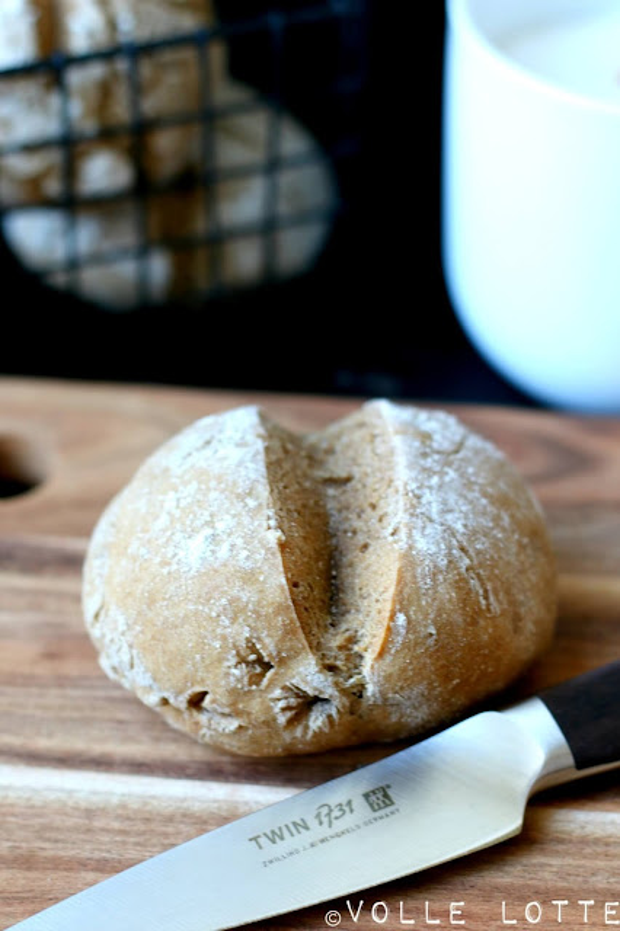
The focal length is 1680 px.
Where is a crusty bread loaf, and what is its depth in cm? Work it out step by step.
Pixel: (320, 581)
Edge pixels: (85, 598), (552, 559)
Span in pixels = √((552 − 85)² + (598 − 559)²) = 469 px
Physical span ≈ 10.0 cm
Distance = focal length × physical span ÷ span in pixels = 1680 × 10.0 ÷ 469 = 35.8 cm
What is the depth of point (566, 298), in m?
0.422
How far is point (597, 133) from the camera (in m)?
0.385
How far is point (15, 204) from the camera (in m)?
0.458
